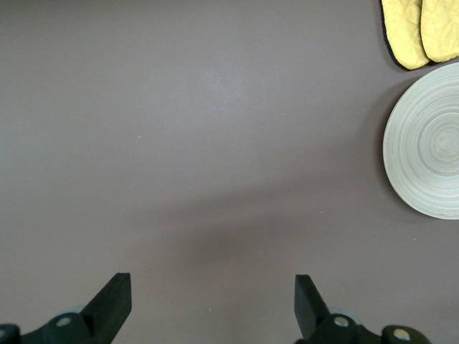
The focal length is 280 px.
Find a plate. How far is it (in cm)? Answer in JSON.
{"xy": [421, 134], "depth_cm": 53.4}
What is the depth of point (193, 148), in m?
0.541
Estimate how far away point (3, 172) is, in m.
0.537
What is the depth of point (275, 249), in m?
0.574
